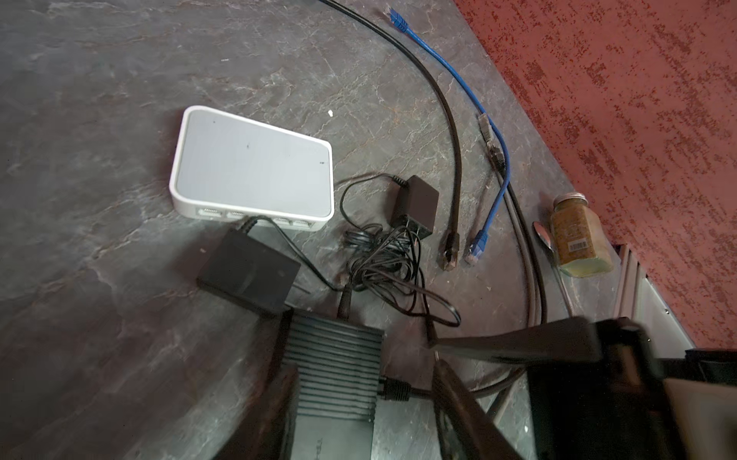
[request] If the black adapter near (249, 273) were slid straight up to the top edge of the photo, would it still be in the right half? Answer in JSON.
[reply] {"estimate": "no"}
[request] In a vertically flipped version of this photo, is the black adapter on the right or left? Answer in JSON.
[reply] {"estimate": "left"}
